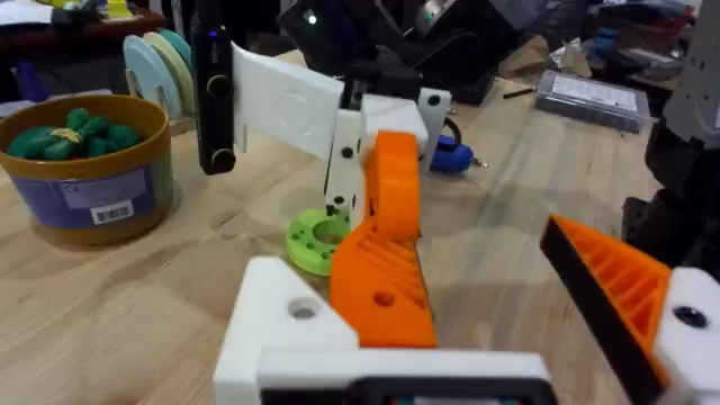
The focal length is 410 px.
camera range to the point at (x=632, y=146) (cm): 70
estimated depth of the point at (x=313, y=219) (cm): 42
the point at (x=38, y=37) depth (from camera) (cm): 118
